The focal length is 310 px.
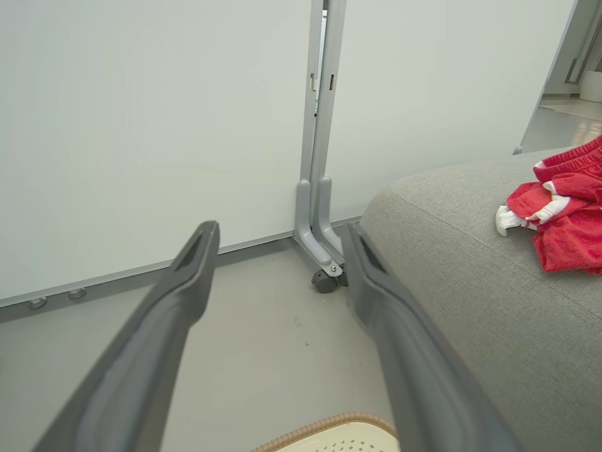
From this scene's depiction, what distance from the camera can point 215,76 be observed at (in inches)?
23.23

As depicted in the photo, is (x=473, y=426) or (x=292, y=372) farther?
(x=292, y=372)

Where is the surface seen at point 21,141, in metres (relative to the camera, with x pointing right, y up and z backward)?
(-0.486, 0.147, -0.474)

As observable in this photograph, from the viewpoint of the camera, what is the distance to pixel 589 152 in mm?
422

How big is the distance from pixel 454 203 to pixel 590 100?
5.06 meters

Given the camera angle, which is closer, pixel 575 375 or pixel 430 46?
pixel 575 375

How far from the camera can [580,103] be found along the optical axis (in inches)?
151.21

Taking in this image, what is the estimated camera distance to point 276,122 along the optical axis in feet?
2.32

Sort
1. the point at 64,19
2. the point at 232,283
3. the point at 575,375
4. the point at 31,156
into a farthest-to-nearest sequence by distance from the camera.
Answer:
the point at 232,283 > the point at 31,156 > the point at 64,19 > the point at 575,375

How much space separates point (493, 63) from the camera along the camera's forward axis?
0.97m

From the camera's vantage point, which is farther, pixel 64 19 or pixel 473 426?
pixel 64 19

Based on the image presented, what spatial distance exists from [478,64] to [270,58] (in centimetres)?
68.0

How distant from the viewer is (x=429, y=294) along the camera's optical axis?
0.50 m

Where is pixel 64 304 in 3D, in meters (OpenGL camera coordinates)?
(-0.566, -0.191, -0.683)

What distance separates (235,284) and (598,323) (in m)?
0.67

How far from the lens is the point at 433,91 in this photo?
2.961ft

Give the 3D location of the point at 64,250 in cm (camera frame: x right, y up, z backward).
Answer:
(-49.8, -5.2, -59.9)

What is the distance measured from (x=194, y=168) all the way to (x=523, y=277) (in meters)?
0.60

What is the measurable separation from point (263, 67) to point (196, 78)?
145mm

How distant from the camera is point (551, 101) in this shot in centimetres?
380.5

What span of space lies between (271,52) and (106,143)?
379 mm

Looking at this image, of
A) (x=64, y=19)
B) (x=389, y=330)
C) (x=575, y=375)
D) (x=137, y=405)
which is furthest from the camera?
(x=64, y=19)

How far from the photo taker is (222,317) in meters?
0.70
